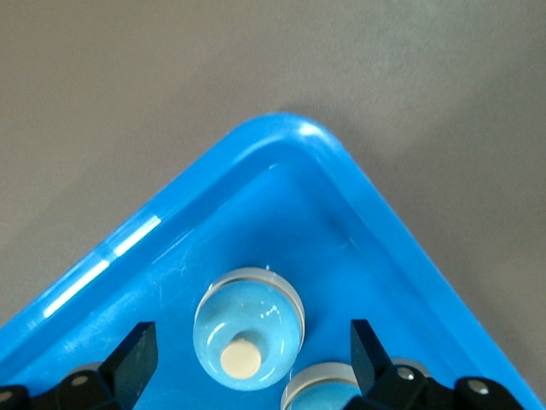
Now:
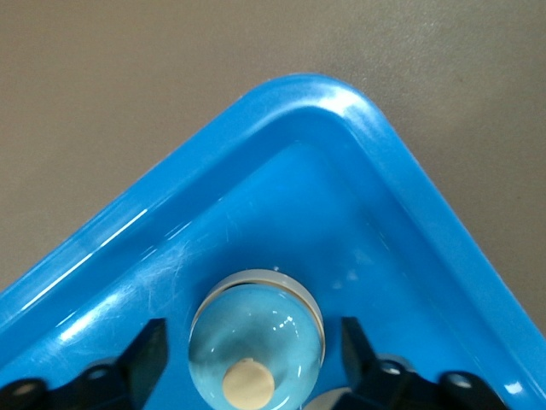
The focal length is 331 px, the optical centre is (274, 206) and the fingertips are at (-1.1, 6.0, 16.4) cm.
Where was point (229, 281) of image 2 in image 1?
[226, 277]
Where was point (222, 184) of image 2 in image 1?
[216, 199]
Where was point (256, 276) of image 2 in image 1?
[247, 273]
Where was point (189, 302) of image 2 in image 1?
[194, 296]
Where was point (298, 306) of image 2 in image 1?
[281, 297]
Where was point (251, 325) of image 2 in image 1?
[243, 313]
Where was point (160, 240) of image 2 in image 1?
[168, 246]
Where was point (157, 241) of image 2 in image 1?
[165, 247]
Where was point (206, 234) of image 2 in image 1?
[204, 240]
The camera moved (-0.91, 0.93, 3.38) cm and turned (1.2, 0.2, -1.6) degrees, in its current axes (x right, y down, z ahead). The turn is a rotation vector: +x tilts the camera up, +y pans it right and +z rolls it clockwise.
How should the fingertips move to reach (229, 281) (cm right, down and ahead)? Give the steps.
In image 1: (226, 277)
Lens distortion: small
Corrected for the turn = (226, 277) rotated by (-1.2, -0.2, 1.6) degrees = (223, 283)
Disparity in x = 223 - 229 = -6 px, too small to triangulate
Depth ≈ 15.7 cm
Right of the camera = (x - centre x) × depth / focal length = (229 - 274) × 15.7 / 331 = -2.1 cm
Down from the camera = (y - centre y) × depth / focal length = (281 - 206) × 15.7 / 331 = 3.6 cm
From the fingertips = (right, down, depth) - fingertips = (-2.1, 3.6, 15.7) - (-1.1, 6.0, 16.4) = (-1.0, -2.4, -0.7) cm
If I closed now, would that point be between the fingertips? no
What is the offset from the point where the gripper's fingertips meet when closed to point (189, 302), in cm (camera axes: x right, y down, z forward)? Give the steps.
In image 1: (194, 296)
Lens distortion: small
Corrected for the turn = (194, 296) rotated by (-1.2, -0.2, 1.6) degrees = (190, 301)
Disparity in x = 190 - 189 = 1 px, too small to triangulate
Depth ≈ 16.6 cm
Right of the camera = (x - centre x) × depth / focal length = (189 - 274) × 16.6 / 331 = -4.3 cm
Down from the camera = (y - centre y) × depth / focal length = (302 - 206) × 16.6 / 331 = 4.8 cm
From the fingertips = (right, down, depth) - fingertips = (-4.3, 4.8, 16.6) - (-1.1, 6.0, 16.4) = (-3.2, -1.2, 0.2) cm
If I closed now, would that point be between the fingertips? maybe
